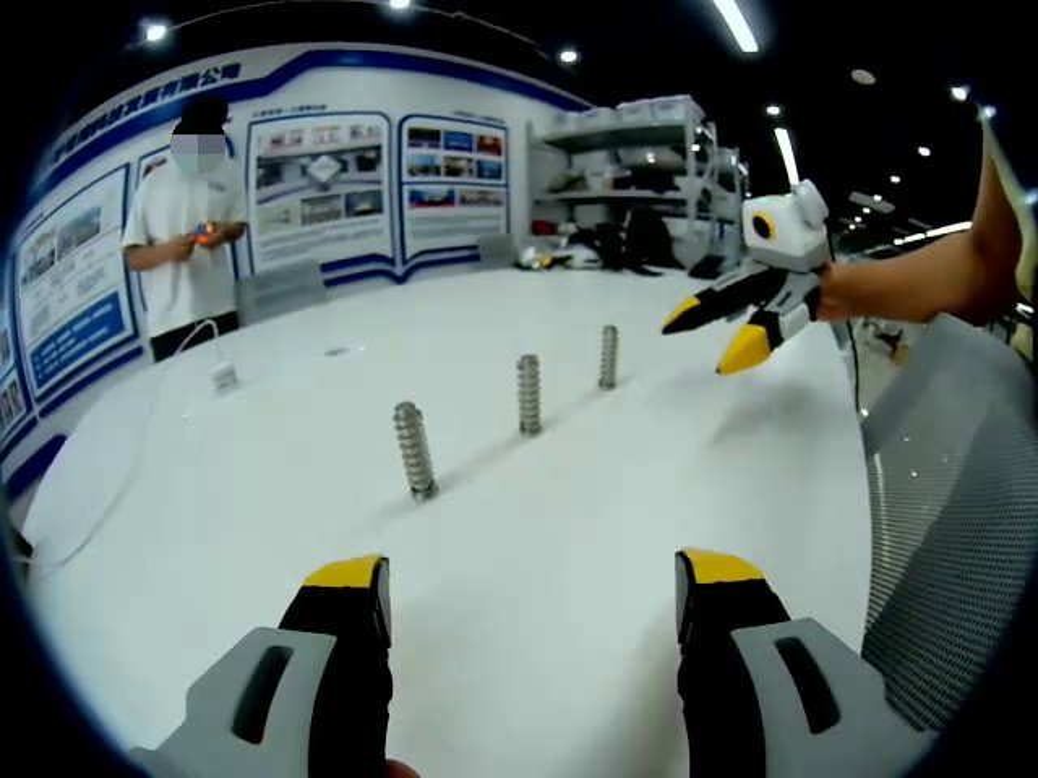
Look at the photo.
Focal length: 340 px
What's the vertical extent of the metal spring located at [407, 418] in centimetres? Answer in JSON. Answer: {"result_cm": 5.7}
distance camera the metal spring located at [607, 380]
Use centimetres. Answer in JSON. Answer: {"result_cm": 31.5}
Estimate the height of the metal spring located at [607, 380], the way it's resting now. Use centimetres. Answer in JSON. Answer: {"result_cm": 5.4}
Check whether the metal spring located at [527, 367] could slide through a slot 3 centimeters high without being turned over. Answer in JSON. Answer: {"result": false}
